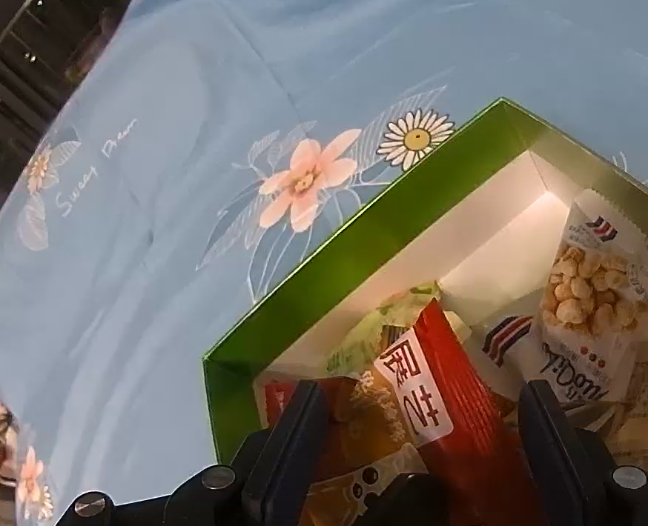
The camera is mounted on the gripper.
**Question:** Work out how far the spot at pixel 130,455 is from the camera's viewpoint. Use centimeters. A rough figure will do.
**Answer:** 37 cm

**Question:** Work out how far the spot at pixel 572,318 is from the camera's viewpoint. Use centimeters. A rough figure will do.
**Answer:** 14 cm

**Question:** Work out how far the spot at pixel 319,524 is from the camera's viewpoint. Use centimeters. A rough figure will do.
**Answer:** 12 cm

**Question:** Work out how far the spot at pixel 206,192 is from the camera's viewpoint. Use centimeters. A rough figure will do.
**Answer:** 50 cm

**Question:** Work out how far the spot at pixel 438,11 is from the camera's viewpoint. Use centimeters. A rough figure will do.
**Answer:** 41 cm

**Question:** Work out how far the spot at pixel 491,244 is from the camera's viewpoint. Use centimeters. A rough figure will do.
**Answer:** 23 cm

